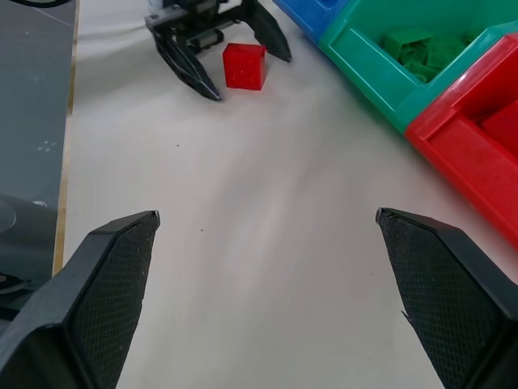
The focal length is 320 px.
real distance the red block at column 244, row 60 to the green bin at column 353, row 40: 84 millimetres
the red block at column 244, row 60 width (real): 33 millimetres
